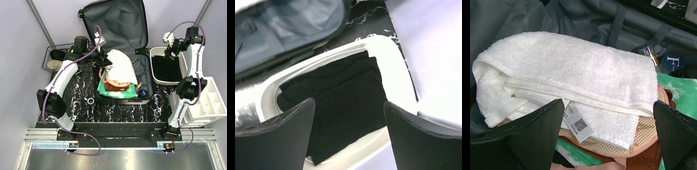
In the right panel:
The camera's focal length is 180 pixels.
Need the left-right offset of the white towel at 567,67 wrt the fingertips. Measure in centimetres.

left 7.1 cm

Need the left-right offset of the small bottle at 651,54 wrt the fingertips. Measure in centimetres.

right 9.9 cm

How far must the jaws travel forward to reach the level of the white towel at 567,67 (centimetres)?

~13.4 cm

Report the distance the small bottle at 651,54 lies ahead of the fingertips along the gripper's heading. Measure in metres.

~0.247 m

